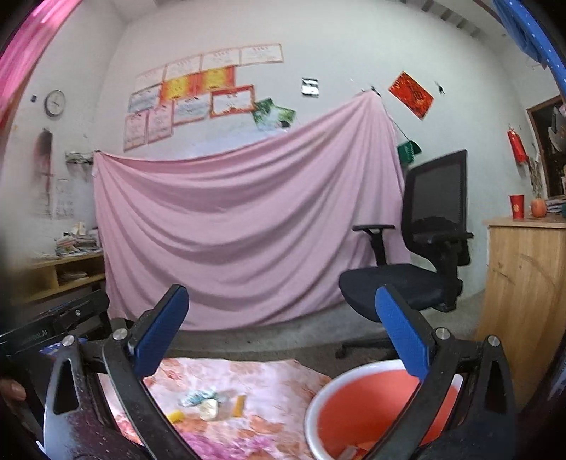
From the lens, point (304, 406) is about 10.5 in away.
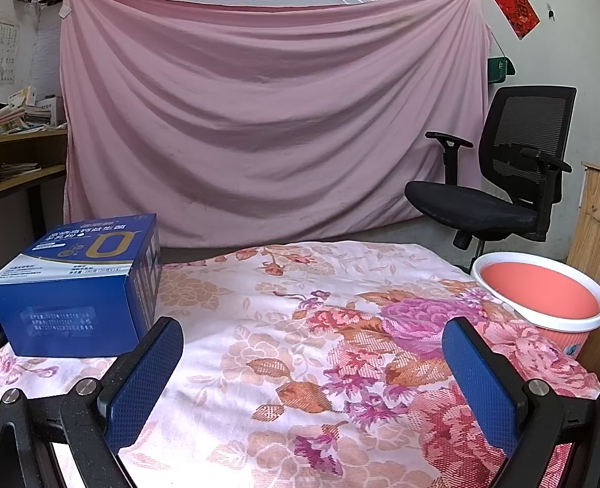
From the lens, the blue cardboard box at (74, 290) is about 7.2 in away.
